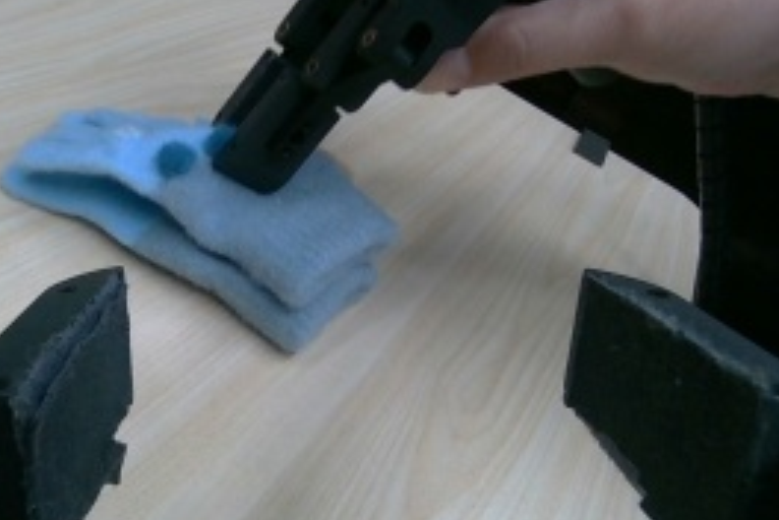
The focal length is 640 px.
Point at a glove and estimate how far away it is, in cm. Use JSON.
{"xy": [290, 261], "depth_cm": 19.7}
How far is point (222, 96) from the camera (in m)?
0.32
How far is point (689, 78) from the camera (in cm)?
19.1
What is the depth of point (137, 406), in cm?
17.9
